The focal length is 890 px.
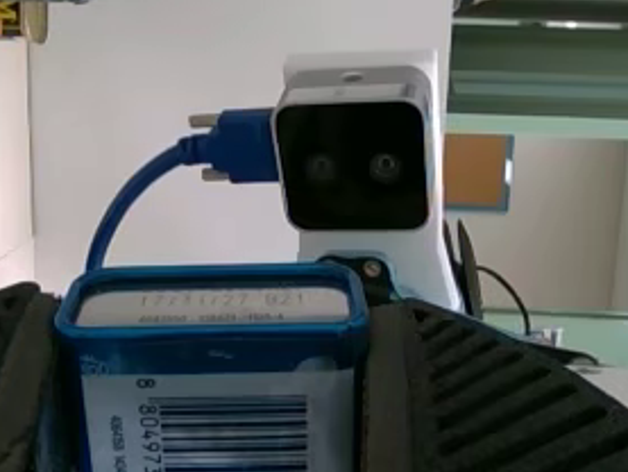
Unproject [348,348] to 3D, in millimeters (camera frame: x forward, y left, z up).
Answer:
(111, -4, -14)

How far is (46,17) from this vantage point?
71.1 cm

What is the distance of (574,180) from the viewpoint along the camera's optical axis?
9.980 feet

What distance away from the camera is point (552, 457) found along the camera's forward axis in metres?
0.089

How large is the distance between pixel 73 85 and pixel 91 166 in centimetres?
7.8

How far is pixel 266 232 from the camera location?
0.850m

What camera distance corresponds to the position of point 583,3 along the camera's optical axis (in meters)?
2.426

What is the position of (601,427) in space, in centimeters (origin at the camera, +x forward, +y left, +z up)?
(9.3, -3.0, -2.0)

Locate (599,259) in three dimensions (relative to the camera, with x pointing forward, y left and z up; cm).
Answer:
(309.9, -98.7, -8.2)

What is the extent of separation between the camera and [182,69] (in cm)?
81.8

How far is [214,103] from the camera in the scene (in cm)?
82.5

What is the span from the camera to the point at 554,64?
210.8 centimetres

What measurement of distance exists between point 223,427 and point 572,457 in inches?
1.80

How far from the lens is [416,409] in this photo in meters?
0.097
